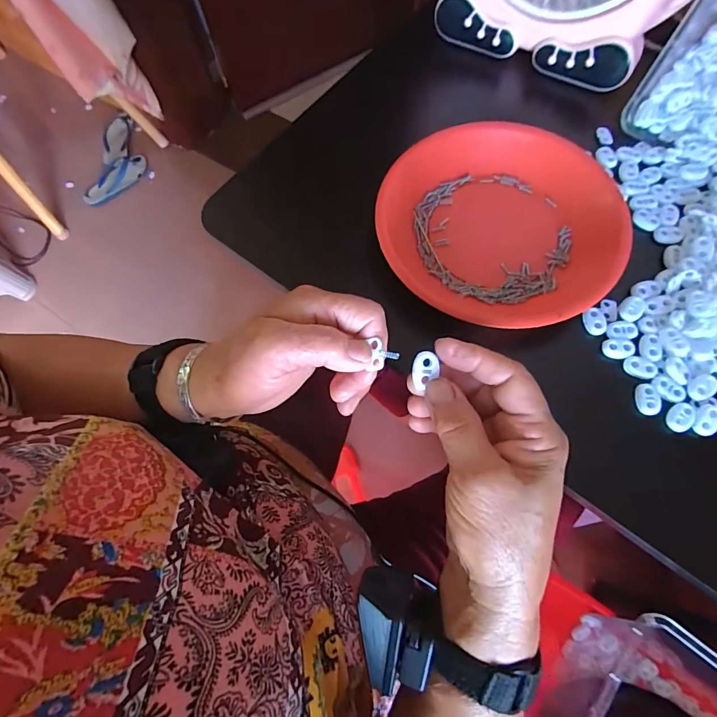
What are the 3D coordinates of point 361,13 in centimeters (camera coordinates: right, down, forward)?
(1.0, -111.8, 130.7)

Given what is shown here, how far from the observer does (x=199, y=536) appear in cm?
21.7

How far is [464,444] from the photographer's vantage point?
203 mm

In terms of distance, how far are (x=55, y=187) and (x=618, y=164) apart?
6.284 feet

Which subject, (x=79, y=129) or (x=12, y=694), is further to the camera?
(x=79, y=129)

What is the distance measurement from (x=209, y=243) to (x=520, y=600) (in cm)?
163.3

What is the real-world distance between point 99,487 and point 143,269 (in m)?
1.604

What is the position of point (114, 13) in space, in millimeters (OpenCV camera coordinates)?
(-562, -794, 929)

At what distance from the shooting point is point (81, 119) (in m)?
1.502

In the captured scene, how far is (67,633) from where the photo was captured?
156 mm

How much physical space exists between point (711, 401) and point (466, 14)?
41.5 centimetres

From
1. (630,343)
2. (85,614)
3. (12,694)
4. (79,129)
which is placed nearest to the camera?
(12,694)

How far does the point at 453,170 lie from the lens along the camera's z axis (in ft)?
1.194

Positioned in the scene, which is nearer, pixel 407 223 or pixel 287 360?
pixel 287 360

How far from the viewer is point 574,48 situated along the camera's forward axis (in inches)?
14.90

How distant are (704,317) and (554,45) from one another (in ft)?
0.956

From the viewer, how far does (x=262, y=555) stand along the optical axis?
255 mm

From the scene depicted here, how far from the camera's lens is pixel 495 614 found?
196mm

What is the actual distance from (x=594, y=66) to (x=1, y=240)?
1608 mm

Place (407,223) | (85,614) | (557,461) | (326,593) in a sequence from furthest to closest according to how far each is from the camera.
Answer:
(407,223) → (326,593) → (557,461) → (85,614)

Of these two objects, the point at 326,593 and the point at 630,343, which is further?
the point at 630,343

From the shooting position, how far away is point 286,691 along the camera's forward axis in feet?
0.614

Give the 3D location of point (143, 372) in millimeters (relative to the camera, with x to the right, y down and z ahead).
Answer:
(-134, 9, 252)
